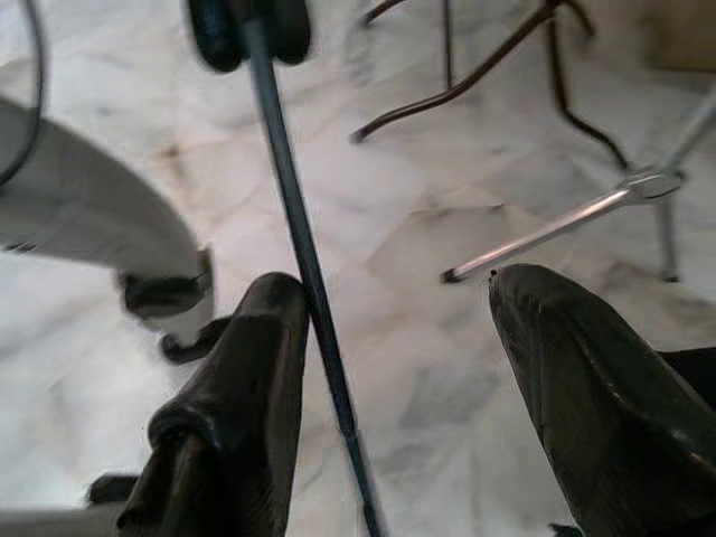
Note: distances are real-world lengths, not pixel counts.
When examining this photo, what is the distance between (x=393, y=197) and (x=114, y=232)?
2.205ft

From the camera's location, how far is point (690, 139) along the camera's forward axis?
57.2 cm

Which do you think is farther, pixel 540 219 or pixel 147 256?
pixel 540 219

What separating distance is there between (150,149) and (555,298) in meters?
1.077

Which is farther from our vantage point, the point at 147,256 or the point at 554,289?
the point at 147,256

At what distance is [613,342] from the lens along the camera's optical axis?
0.065 metres

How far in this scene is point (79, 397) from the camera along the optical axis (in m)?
0.767

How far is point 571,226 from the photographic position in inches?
28.83

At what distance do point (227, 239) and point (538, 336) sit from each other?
882 mm

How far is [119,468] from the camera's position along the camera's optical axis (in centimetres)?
72.0

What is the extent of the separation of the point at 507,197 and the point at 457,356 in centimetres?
36.2

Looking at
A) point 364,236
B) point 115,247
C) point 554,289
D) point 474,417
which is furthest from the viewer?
point 364,236

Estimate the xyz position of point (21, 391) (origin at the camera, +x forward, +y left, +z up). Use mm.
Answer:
(770, 571, -210)

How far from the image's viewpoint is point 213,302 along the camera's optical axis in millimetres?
552

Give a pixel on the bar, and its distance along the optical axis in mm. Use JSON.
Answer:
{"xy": [297, 223], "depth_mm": 106}

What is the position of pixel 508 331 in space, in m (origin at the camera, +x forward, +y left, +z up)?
(0.094, -0.031, -0.013)

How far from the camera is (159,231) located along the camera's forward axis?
395mm

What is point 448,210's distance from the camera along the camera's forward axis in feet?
3.108
